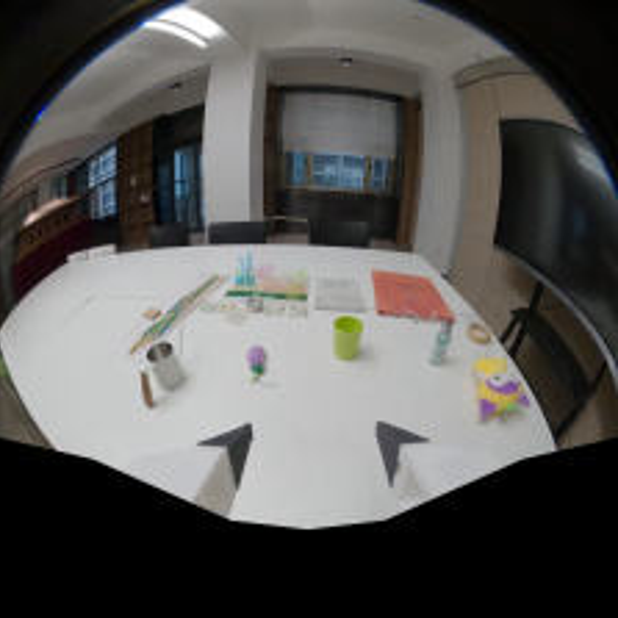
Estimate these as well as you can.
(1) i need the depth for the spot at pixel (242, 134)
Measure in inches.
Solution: 87.7 inches
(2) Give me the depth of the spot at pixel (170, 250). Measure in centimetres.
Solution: 144.4 centimetres
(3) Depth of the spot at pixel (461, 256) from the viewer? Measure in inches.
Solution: 101.5 inches
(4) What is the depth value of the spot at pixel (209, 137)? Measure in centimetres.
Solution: 222.5 centimetres
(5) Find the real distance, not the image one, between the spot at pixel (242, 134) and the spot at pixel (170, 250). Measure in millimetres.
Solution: 1853 millimetres
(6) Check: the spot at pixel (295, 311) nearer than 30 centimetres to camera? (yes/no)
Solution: no
